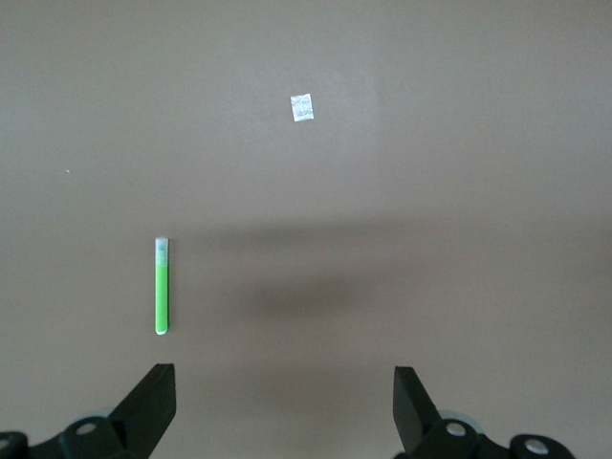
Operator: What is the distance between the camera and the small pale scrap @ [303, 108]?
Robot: 0.446m
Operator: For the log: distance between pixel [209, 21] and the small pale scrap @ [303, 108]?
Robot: 0.146m
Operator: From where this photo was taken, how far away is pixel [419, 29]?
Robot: 0.429m
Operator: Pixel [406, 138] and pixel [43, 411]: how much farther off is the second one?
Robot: 0.075m
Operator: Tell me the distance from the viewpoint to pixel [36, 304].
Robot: 0.496m
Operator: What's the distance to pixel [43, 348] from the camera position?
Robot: 0.509m
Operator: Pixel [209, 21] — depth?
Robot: 0.426m
